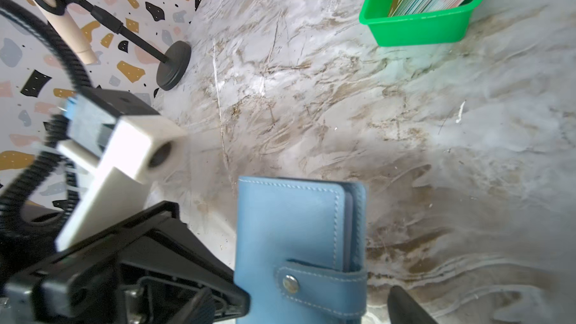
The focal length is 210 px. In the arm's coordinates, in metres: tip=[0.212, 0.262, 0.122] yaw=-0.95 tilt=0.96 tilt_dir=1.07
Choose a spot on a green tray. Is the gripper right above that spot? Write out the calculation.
Green tray: at (438, 27)
Going straight down, the gripper lands at: (319, 294)
Error right in the picture ≈ 0.086 m
Error up in the picture ≈ 0.191 m
Picture right, in the arm's axes = (cos(yaw), sin(yaw)) = (cos(-0.95), sin(-0.95)) = (0.582, -0.813)
Picture up, in the arm's axes = (-sin(yaw), cos(yaw)) = (0.813, 0.582)
Move = error right × picture right + error up × picture up = 0.086 × (0.582, -0.813) + 0.191 × (0.813, 0.582) = (0.205, 0.041) m
Target = tip + move = (0.212, 0.262) + (0.205, 0.041) = (0.417, 0.303) m
Length of the move = √(0.205² + 0.041²) = 0.209 m
Lined up (within 0.02 m)? 0.209 ≥ 0.02, so no
